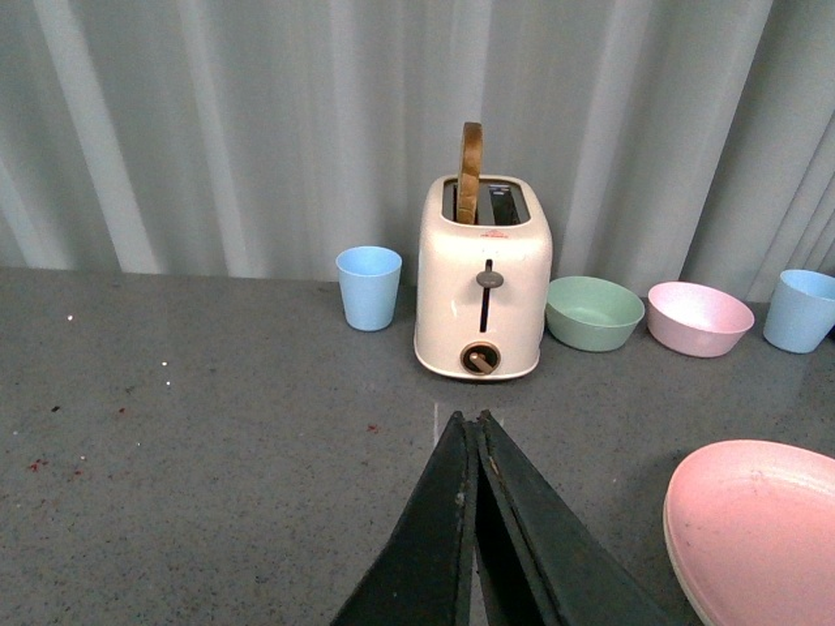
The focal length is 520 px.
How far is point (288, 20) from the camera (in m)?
0.580
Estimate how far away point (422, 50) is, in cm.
59.6
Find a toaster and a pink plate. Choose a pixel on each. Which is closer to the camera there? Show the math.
Toaster: at (483, 270), depth ≈ 47.7 cm
Pink plate: at (749, 507), depth ≈ 41.8 cm
Comparison: 41.8 < 47.7
Answer: pink plate
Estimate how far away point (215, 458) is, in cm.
45.8
